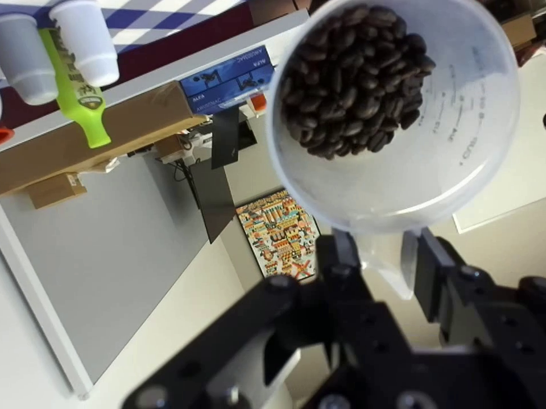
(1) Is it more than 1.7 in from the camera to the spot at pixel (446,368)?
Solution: Yes
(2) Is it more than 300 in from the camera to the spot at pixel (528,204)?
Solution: No
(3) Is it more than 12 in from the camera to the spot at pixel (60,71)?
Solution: Yes
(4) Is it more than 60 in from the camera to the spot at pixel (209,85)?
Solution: No
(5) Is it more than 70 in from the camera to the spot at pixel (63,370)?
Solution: No
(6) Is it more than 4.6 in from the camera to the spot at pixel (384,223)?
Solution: Yes
